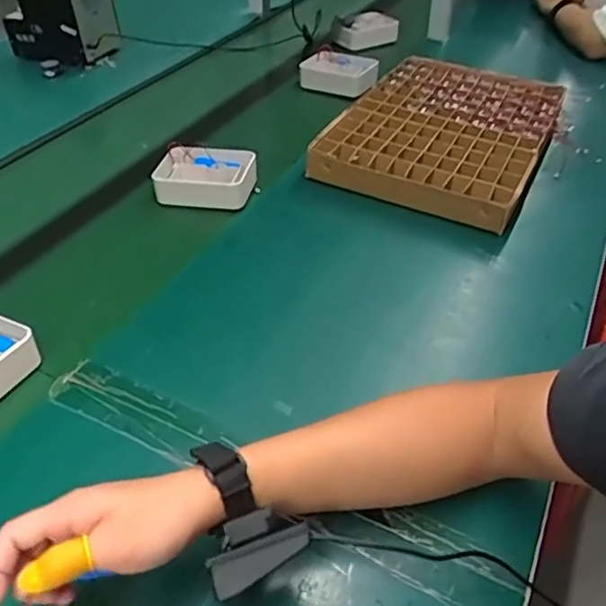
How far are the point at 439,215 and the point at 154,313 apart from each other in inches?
15.09

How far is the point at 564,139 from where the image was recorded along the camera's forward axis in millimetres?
912

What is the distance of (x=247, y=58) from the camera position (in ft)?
4.313

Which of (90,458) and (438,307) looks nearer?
(90,458)

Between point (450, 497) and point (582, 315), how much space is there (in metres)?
0.302

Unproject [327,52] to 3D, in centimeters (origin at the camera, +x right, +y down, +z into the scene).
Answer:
(4.7, -47.6, 116.2)

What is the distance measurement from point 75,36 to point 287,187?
24.35 inches

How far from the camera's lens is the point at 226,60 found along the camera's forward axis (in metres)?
1.308

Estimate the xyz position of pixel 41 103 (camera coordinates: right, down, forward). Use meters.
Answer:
(-0.490, -0.374, 1.147)

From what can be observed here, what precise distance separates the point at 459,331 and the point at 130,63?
2.906 feet

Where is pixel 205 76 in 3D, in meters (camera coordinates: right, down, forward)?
(-0.215, -0.498, 1.347)

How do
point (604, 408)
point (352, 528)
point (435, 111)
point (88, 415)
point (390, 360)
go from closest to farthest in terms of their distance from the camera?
point (604, 408) < point (352, 528) < point (88, 415) < point (390, 360) < point (435, 111)

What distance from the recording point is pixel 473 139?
0.883m

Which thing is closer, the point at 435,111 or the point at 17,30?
the point at 435,111

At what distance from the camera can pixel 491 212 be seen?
0.752 metres

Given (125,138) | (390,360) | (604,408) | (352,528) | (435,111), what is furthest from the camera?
(125,138)

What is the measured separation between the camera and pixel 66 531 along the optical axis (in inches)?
14.66

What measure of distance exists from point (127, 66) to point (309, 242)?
684 mm

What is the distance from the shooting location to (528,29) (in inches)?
58.10

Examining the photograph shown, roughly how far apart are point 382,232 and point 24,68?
80.3 cm

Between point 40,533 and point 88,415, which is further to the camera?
point 88,415

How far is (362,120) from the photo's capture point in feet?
2.943

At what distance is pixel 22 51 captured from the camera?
1.157 metres
